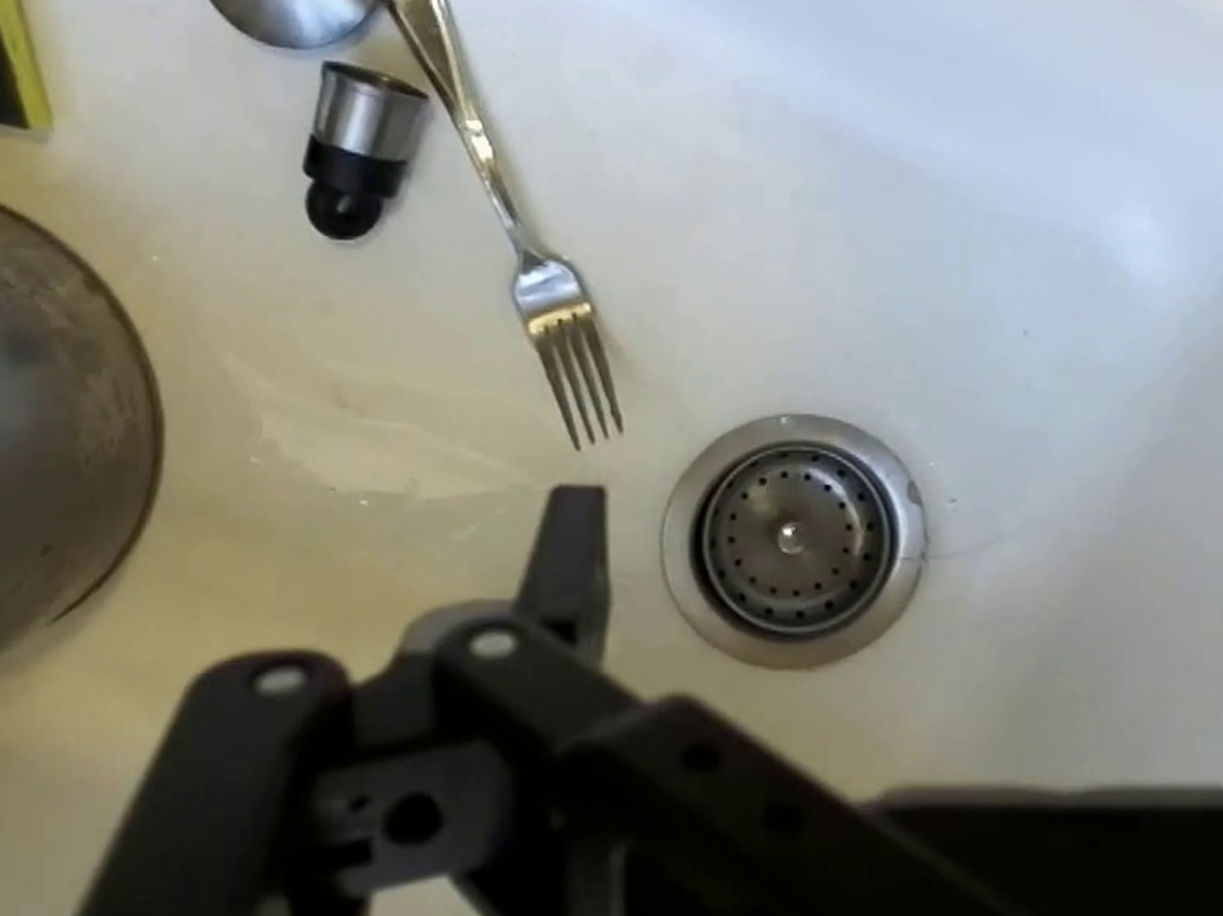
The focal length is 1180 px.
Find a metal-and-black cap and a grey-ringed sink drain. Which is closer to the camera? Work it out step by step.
Metal-and-black cap: at (360, 145), depth ~ 42.9 cm
Grey-ringed sink drain: at (794, 653), depth ~ 50.9 cm
Compare the depths: 42.9 < 50.9
Closer: metal-and-black cap
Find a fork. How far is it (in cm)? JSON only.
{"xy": [471, 145], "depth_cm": 45.2}
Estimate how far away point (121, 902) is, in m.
0.082
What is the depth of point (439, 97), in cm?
45.2
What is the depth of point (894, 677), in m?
0.513
